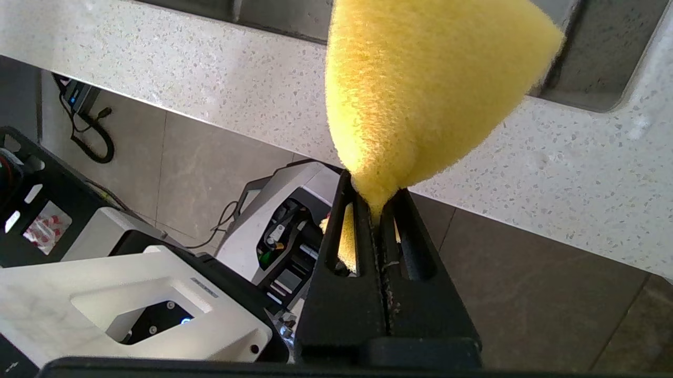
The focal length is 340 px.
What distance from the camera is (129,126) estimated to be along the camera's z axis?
5.116 feet

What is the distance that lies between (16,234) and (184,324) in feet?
1.117

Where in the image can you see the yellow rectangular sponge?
(420,89)

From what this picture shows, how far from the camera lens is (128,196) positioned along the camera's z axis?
5.397 feet

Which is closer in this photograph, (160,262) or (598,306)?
(160,262)

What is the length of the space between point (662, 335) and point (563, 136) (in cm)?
124.5

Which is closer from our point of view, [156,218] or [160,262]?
[160,262]

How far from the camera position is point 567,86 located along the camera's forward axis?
359 millimetres

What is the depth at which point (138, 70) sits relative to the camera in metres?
0.372

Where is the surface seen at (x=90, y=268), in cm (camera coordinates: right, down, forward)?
(-22.8, 7.5, 30.9)

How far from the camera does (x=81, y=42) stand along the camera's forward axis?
1.279 feet

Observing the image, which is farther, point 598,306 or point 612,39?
point 598,306

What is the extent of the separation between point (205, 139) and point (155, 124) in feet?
0.885

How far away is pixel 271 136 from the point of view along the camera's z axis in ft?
1.093

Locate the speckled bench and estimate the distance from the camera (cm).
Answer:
[551, 178], 26.9 cm

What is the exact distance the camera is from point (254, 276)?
1.188 m

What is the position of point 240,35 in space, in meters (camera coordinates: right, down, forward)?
(-0.093, -0.147, 0.325)

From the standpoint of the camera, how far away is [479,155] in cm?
27.9

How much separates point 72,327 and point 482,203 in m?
0.325
